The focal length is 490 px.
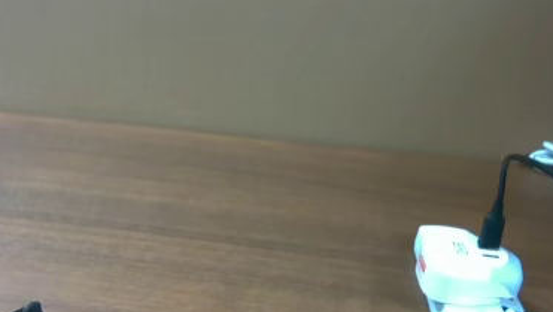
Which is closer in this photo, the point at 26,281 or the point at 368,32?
the point at 26,281

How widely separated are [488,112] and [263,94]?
0.927 ft

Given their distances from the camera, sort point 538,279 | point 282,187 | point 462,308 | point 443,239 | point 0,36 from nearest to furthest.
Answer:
point 462,308
point 443,239
point 538,279
point 282,187
point 0,36

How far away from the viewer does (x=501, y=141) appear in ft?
2.022

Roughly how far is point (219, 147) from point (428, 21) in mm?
287

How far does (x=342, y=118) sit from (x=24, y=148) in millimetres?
379

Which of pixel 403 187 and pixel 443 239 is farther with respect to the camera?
pixel 403 187

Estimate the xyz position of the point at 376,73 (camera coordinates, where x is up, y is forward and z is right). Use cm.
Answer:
(10.0, 58.9, 12.2)

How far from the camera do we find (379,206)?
1.646 feet

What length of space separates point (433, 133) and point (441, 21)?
14.1cm

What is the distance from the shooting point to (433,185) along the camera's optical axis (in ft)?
1.813

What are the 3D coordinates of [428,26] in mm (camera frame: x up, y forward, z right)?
(151, 560, 177)

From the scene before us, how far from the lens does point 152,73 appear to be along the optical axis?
0.608 meters

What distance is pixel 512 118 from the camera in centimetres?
60.2

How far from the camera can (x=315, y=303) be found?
36.7 centimetres

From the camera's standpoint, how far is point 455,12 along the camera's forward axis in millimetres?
551

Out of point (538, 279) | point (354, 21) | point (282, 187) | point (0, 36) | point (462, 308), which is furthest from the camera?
point (0, 36)

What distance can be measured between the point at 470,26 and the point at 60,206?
482 mm

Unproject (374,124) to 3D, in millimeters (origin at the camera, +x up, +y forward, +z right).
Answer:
(40, 618, 126)

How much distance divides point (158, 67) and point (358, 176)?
279 millimetres

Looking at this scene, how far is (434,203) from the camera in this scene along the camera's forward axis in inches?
20.24

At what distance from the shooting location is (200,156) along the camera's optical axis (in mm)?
571
